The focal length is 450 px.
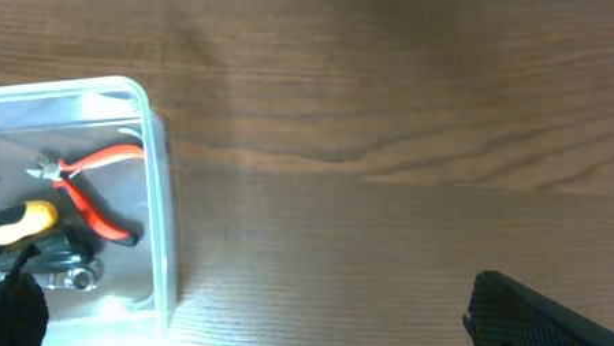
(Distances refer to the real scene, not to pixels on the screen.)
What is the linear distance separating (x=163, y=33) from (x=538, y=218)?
0.344 m

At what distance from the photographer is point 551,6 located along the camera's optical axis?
0.391m

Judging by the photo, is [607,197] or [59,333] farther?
[607,197]

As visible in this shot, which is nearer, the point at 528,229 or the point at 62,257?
the point at 62,257

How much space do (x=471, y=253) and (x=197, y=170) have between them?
0.231 m

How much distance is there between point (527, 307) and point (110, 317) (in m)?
0.344

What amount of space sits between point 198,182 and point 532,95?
0.285m

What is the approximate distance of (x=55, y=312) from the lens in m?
0.345

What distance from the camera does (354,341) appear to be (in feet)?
1.205

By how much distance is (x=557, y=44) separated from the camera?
0.390 metres

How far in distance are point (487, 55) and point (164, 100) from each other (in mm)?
272

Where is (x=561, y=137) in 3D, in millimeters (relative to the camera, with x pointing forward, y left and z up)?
(388, -206, 30)

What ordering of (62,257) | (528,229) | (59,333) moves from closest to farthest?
(62,257)
(59,333)
(528,229)

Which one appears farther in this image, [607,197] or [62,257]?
[607,197]

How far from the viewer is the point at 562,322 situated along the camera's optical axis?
0.259 feet

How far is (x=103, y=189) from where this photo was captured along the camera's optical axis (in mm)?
350

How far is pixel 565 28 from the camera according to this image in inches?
15.39

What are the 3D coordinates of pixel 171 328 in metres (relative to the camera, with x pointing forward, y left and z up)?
(0.354, 0.110, -0.126)

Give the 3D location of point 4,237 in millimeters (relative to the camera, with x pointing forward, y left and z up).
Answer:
(299, 219, -47)

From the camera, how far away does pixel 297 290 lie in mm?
364

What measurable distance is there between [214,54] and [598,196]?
334mm

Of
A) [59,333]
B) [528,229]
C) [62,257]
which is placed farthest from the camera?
[528,229]

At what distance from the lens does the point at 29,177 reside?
1.129 ft
